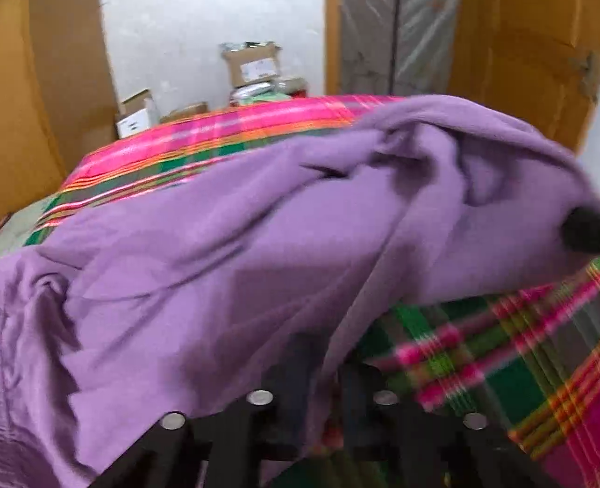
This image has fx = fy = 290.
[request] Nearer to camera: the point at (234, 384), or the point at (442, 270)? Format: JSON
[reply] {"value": "point at (442, 270)"}
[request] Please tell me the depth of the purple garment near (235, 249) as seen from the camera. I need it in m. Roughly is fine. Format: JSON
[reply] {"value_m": 0.18}
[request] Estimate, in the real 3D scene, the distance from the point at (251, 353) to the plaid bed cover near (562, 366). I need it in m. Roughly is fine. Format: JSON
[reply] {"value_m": 0.20}
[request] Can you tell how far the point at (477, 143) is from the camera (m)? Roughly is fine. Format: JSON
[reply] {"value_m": 0.11}
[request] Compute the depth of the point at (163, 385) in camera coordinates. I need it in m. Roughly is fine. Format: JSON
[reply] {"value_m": 0.13}
